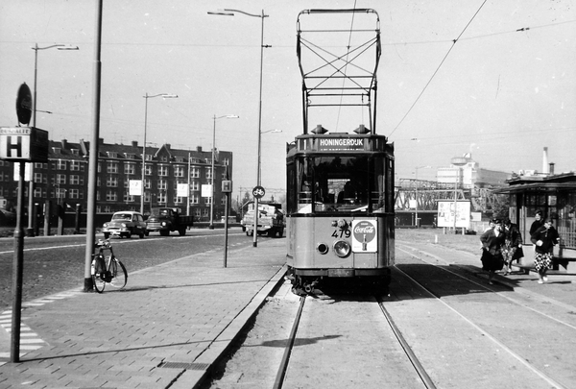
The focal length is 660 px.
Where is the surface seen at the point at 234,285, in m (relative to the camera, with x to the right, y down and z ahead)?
(-1.12, 1.91, 13.83)

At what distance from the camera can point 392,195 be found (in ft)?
41.2

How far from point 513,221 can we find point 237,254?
1020 cm

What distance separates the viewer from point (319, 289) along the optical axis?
13883 millimetres

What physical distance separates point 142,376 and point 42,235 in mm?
37595

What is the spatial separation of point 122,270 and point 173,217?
3596cm

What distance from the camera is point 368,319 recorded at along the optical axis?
10.5 m

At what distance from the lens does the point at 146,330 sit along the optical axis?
8.17 metres

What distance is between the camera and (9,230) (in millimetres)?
47375

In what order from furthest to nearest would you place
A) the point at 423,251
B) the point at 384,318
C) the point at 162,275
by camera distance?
the point at 423,251, the point at 162,275, the point at 384,318

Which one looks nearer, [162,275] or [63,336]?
[63,336]

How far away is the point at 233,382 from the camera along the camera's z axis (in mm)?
6254

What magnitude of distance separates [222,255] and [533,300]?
13.3 m

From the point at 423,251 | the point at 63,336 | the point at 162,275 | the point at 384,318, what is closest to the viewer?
the point at 63,336

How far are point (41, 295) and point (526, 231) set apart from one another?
15.2 m

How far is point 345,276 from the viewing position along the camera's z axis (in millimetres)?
12102

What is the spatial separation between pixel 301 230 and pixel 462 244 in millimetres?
31675

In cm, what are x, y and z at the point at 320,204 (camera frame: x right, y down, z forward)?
(60, 18, 1226)

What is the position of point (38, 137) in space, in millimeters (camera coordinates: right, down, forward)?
(-2483, -564, 6566)

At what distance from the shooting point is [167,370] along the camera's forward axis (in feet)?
20.0

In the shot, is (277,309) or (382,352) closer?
(382,352)

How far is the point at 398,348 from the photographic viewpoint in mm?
8078

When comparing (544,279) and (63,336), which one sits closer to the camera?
(63,336)
